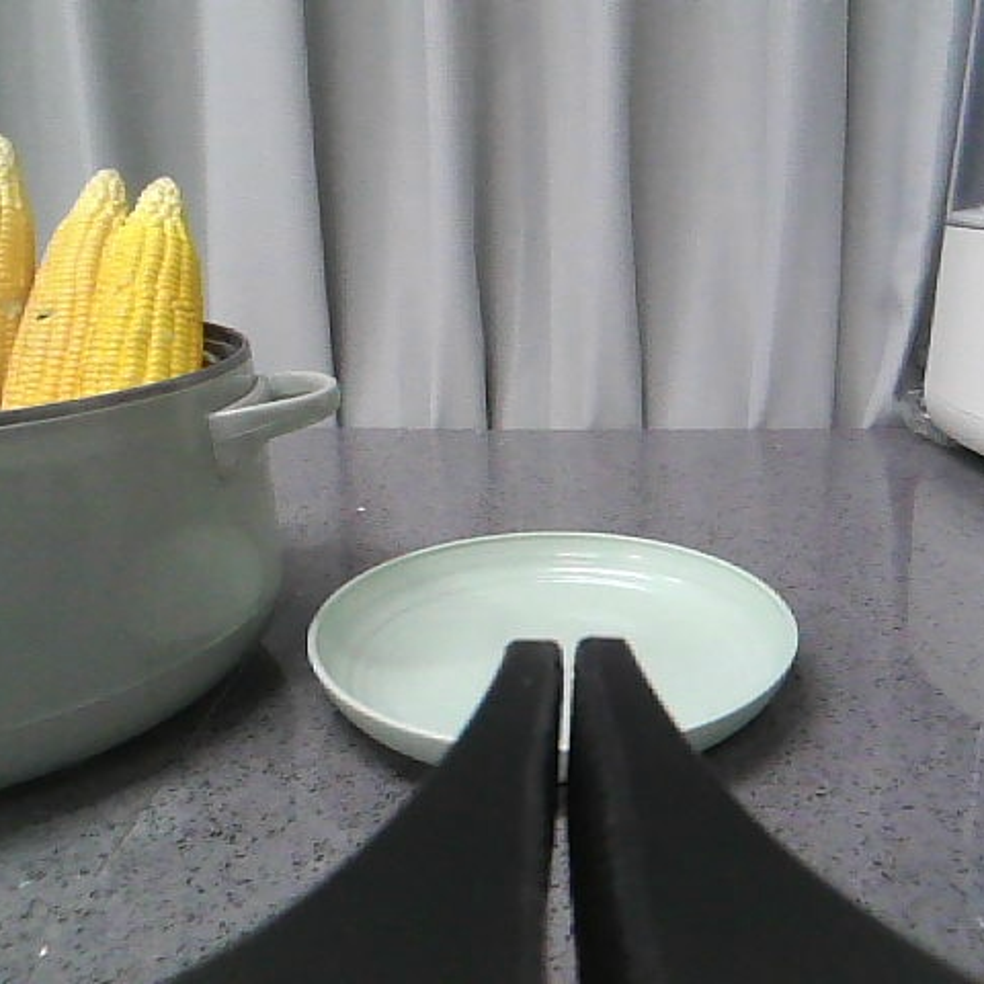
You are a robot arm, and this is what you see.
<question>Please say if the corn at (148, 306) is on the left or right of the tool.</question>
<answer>left</answer>
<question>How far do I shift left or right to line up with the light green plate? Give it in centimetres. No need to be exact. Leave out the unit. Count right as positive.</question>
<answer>-7</answer>
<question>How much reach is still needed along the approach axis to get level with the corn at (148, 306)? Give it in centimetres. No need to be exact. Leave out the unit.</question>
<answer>31</answer>
